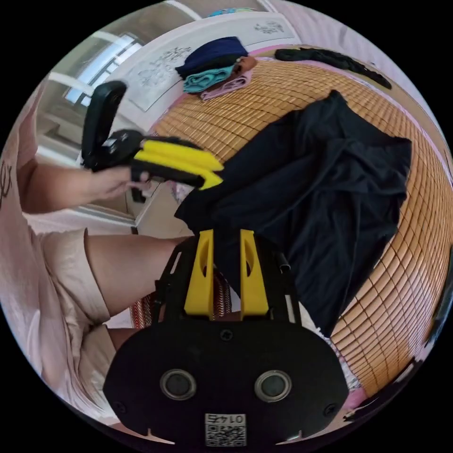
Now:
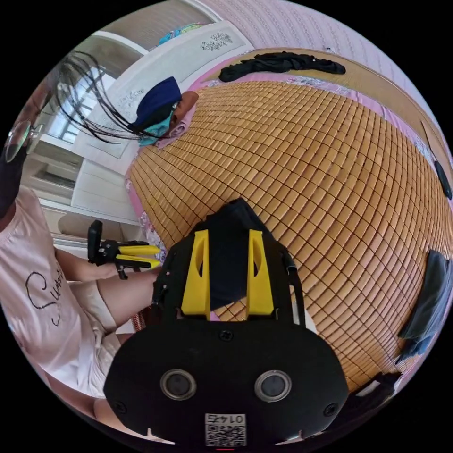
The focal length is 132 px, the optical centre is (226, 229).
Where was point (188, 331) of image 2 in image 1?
on the gripper
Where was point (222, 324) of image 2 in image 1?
on the gripper
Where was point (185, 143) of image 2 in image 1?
[246, 94]
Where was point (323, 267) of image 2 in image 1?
[410, 234]
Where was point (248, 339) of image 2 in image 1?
on the gripper
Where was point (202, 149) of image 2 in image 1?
[275, 101]
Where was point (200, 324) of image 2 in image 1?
on the gripper
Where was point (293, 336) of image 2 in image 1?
on the gripper
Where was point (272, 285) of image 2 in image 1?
on the gripper
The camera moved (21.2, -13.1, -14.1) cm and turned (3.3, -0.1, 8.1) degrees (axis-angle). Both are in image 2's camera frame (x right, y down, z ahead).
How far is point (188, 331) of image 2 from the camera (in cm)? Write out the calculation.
Same point in image 1: it moves with the camera, so can't triangulate
Depth ~ 4.4 cm
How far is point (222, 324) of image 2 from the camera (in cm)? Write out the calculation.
Same point in image 1: it moves with the camera, so can't triangulate
Depth ~ 4.7 cm
